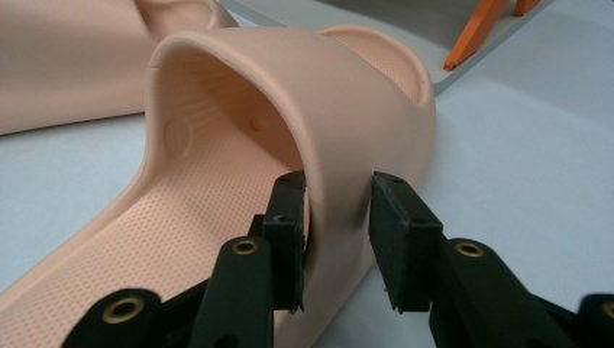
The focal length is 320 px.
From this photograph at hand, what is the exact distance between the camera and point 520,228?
146 millimetres

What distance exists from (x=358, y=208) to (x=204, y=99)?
8.4 cm

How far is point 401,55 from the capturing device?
16.9 centimetres

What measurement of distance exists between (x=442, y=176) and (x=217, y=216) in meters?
0.118

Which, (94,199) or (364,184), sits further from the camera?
(94,199)

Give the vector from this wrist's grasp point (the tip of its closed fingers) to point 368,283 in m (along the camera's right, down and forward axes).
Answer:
(0.017, 0.038, 0.016)

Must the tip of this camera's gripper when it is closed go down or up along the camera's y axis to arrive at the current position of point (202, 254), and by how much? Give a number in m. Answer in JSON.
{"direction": "down", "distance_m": 0.018}

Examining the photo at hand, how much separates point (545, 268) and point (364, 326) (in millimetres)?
83

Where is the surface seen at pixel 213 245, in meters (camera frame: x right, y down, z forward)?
(-0.030, 0.023, 0.101)

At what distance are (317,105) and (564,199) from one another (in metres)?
0.150

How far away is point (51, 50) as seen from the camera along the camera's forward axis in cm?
17.0

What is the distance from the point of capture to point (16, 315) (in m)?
0.083

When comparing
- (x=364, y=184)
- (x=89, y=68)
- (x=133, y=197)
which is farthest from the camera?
(x=89, y=68)

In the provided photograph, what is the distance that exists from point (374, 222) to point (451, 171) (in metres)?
0.101

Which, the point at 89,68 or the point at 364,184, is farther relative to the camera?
the point at 89,68

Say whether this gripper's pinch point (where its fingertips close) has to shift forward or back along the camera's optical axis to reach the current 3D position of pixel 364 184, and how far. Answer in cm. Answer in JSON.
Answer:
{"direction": "back", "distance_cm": 2.3}

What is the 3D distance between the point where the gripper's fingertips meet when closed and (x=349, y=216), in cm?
2.7

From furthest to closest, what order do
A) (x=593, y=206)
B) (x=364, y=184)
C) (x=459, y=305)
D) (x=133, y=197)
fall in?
(x=593, y=206)
(x=133, y=197)
(x=364, y=184)
(x=459, y=305)

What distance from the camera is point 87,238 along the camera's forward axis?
0.314ft

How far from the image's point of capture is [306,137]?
72mm

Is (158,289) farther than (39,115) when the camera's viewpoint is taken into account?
No

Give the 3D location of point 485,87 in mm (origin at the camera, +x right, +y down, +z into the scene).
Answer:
(122, -59, 214)

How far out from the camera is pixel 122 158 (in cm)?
17.9

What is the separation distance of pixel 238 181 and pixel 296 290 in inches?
2.67

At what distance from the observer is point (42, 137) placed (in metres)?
0.193

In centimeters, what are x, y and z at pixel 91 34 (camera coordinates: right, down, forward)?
(-12.0, -7.8, 17.4)

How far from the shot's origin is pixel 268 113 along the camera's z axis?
0.534ft
